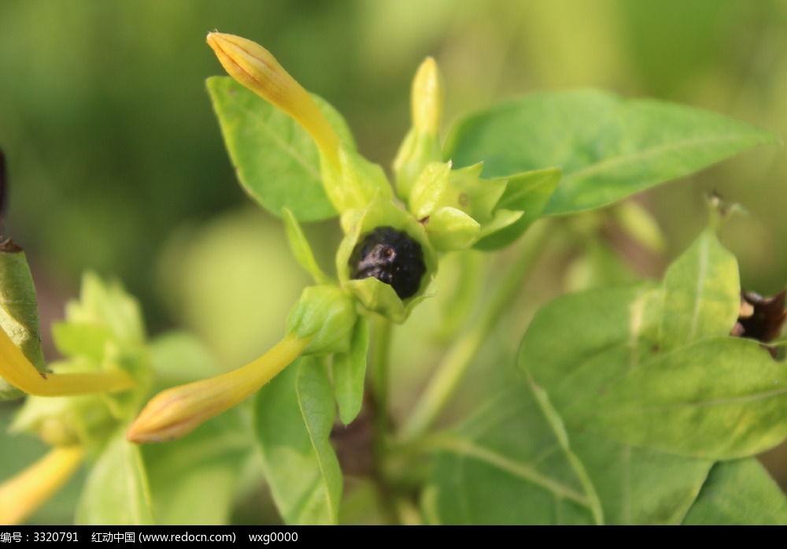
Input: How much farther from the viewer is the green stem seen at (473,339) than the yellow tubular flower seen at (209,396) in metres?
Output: Depth difference is 0.041 metres.
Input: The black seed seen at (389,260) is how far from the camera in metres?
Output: 0.107 metres from the camera.
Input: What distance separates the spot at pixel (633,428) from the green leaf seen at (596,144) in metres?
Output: Around 0.029 metres.
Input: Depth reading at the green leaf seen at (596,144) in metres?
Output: Its depth is about 0.123 metres.
